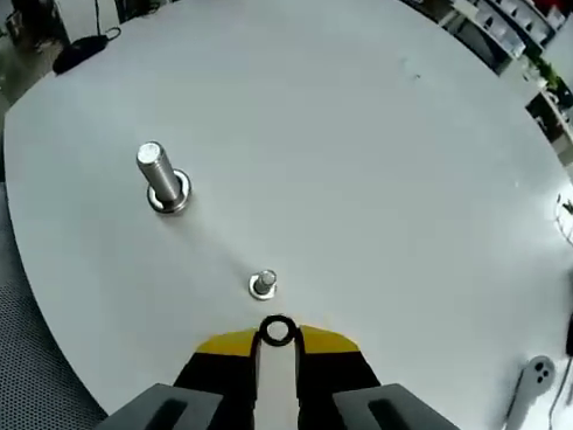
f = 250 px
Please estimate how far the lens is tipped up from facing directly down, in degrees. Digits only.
24

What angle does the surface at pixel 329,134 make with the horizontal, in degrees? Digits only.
0

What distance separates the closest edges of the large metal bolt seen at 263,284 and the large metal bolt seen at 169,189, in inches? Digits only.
2.9

